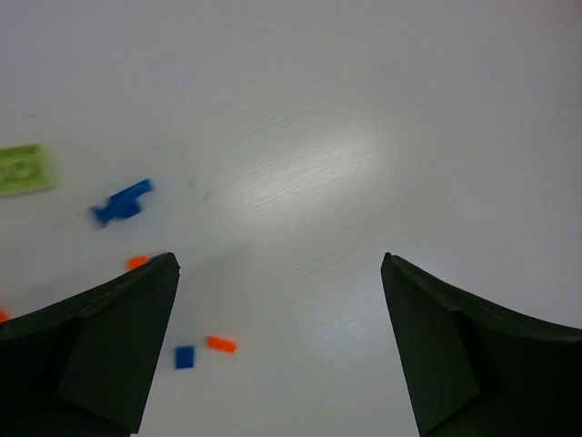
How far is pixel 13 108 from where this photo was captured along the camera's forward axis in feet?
0.871

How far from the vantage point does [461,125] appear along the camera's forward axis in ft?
1.257

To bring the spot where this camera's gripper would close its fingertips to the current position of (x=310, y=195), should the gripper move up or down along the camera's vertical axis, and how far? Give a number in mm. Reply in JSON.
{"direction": "up", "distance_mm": 41}

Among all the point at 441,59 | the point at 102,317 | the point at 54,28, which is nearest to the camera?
the point at 102,317

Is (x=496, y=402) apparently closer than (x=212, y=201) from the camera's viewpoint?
Yes

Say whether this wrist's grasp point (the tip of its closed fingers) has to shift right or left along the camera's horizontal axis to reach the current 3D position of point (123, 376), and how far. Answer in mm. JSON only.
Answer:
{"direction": "left", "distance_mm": 43}

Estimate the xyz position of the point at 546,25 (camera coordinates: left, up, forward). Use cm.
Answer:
(-29.8, 22.8, 41.8)

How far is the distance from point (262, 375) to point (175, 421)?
81 millimetres

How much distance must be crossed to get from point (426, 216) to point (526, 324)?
12.21 inches

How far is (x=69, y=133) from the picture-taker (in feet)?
0.907

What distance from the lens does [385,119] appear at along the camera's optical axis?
356mm

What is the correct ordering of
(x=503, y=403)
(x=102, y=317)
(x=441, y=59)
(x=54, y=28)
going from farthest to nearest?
1. (x=441, y=59)
2. (x=54, y=28)
3. (x=102, y=317)
4. (x=503, y=403)

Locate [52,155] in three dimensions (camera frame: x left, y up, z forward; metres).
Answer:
(0.187, 0.049, 0.273)

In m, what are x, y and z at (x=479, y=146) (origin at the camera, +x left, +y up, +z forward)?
(-0.204, 0.080, 0.390)

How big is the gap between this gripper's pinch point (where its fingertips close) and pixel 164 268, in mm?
45

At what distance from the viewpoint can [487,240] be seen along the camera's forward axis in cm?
39.4

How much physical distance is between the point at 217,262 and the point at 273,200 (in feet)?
0.241

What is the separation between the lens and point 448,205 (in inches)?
14.92

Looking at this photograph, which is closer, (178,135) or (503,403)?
(503,403)

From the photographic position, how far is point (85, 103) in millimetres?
279

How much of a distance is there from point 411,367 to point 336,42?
1.030ft

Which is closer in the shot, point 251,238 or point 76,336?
point 76,336

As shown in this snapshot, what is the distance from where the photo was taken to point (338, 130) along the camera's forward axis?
0.342 meters

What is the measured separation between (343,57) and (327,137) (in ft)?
0.264

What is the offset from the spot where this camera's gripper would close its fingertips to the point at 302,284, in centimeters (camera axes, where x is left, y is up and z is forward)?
(-1.4, -4.2, 18.3)

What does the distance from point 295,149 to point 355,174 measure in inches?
2.53

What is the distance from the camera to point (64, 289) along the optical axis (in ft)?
0.904
